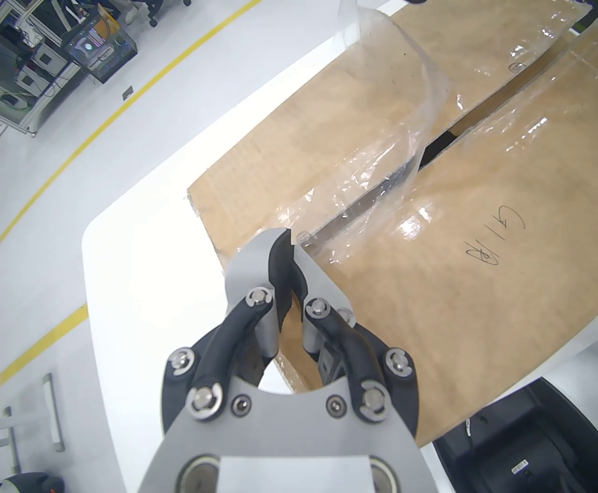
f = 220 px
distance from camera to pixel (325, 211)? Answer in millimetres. Somewhere near 139 mm.
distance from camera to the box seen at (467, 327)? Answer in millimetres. Somewhere near 109 mm.
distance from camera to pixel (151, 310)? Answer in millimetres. Somewhere near 386 mm.
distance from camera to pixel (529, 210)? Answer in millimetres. Somewhere near 110 mm.
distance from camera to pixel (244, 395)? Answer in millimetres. Somewhere near 61 mm.
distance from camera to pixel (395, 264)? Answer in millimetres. Somewhere near 124 mm.
